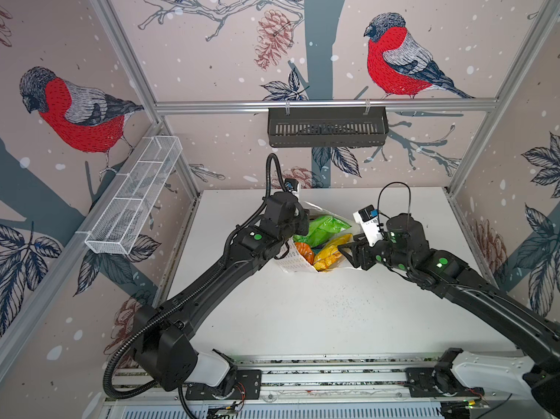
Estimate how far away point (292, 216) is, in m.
0.596
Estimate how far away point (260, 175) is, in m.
1.211
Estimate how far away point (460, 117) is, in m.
0.995
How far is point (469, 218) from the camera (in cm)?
115.0
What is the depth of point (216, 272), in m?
0.489
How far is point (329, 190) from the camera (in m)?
1.270
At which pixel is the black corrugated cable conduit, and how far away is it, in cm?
(184, 302), 43.4 cm
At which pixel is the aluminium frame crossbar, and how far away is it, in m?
(365, 106), 0.915 m
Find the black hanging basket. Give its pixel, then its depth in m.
(286, 129), 0.950 m
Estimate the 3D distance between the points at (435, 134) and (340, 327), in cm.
80.7
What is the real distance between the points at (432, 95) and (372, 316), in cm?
78.5
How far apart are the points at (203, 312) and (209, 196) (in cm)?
87.0
